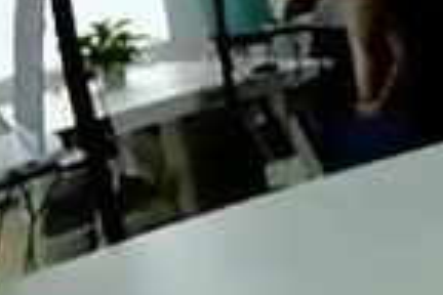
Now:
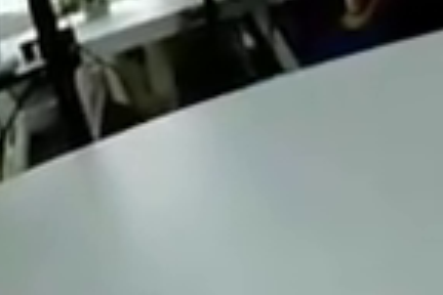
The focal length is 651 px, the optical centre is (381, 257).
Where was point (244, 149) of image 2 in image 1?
[280, 258]
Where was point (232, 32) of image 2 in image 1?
[247, 111]
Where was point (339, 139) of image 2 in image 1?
[368, 255]
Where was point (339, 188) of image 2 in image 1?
out of view
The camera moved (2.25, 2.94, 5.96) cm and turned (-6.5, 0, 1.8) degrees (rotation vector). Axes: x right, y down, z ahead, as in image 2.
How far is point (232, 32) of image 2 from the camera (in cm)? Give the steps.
Match in image 1: (247, 111)
Lens distortion: too large to triangulate
Estimated depth ≈ 221.4 cm
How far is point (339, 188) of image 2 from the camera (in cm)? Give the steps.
Match in image 1: out of view, so can't triangulate
Estimated depth ≈ 45.4 cm
